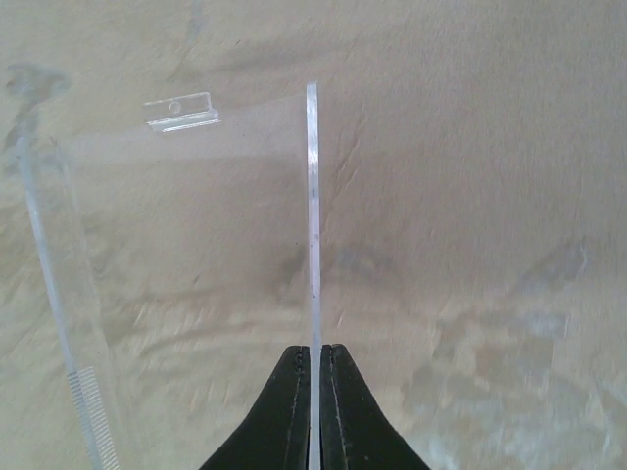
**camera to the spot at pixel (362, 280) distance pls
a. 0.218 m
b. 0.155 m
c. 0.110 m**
b

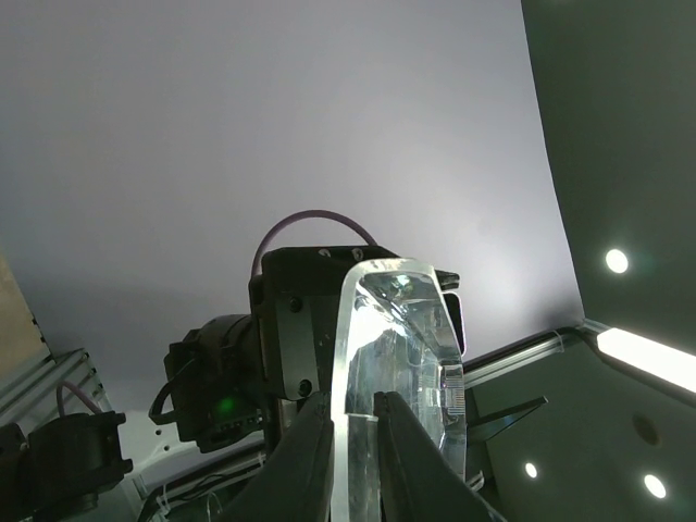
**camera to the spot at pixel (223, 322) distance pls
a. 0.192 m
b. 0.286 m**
b

